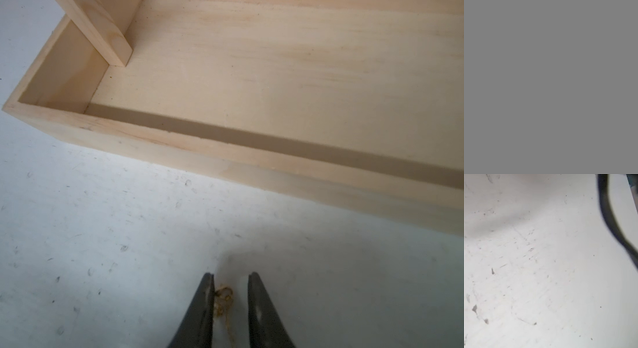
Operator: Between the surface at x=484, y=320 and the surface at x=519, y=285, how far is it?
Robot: distance from the surface at x=519, y=285 to the surface at x=484, y=320 is roughly 3.8 cm
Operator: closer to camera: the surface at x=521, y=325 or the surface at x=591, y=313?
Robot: In the comparison between the surface at x=521, y=325 and the surface at x=591, y=313, the closer to the camera is the surface at x=521, y=325.
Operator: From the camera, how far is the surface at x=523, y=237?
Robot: The z-distance from the camera to the surface at x=523, y=237 is 16.4 cm.
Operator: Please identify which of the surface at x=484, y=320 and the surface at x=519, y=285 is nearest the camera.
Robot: The nearer to the camera, of the surface at x=484, y=320 and the surface at x=519, y=285, is the surface at x=484, y=320.
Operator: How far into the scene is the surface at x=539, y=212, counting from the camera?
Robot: From where the picture was taken, the surface at x=539, y=212 is about 19.1 cm away.
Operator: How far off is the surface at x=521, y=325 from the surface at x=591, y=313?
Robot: The distance separating the surface at x=591, y=313 and the surface at x=521, y=325 is roughly 10.4 cm.
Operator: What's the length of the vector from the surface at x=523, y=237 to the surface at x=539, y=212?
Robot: The 3D distance between the surface at x=523, y=237 and the surface at x=539, y=212 comes to 3.5 cm.
